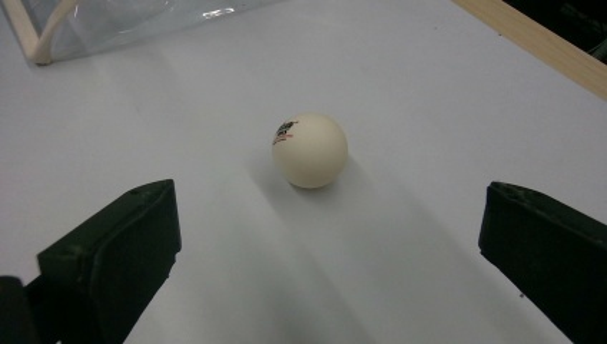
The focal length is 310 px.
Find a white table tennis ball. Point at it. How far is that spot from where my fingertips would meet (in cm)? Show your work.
Where the fingertips would meet: at (327, 189), depth ≈ 11.2 cm
White table tennis ball: at (308, 144), depth ≈ 14.8 cm
Ahead = object depth - fingertip depth = 14.8 - 11.2 = 3.6 cm
Right of the fingertips ≈ -0.6 cm
Down from the fingertips ≈ -2.0 cm
Straight-line distance = √(ahead² + right² + down²) = √(3.6² + (-0.6)² + (-2.0)²) = 4.2 cm
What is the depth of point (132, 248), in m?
0.066
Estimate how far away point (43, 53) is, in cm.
20.1
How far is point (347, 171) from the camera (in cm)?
18.3
